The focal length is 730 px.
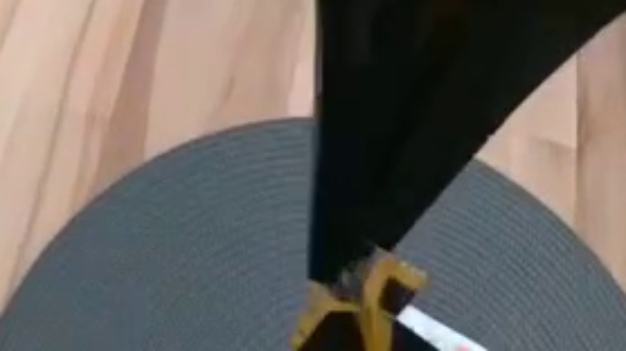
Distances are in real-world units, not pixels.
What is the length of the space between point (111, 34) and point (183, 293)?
0.497 feet

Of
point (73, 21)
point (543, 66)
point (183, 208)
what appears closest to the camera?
point (543, 66)

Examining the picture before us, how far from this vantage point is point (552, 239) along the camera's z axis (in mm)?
423

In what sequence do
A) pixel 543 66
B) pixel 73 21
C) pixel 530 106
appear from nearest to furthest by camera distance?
pixel 543 66, pixel 73 21, pixel 530 106

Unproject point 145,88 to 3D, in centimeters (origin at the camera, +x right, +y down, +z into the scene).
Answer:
(-9.1, -4.6, 39.4)

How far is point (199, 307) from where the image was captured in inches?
13.77

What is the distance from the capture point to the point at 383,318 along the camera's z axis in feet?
0.33

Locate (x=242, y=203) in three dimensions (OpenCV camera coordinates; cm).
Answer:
(-3.7, 1.5, 37.9)

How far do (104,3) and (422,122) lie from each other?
0.34 meters

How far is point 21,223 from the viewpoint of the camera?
13.61 inches

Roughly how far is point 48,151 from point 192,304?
107 millimetres

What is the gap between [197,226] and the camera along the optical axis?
36.7 centimetres

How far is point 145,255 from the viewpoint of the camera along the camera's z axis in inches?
13.92

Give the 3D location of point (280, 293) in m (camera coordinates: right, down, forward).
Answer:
(-0.017, 0.060, 0.364)

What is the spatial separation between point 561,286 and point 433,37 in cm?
34.2

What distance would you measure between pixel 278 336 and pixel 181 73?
154 millimetres

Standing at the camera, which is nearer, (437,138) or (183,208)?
(437,138)

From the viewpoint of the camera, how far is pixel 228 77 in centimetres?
41.2

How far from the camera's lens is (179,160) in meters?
0.38

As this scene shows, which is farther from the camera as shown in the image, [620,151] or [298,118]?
[620,151]

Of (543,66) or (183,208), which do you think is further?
(183,208)

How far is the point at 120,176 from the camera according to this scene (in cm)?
36.9

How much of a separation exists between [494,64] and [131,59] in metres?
0.33
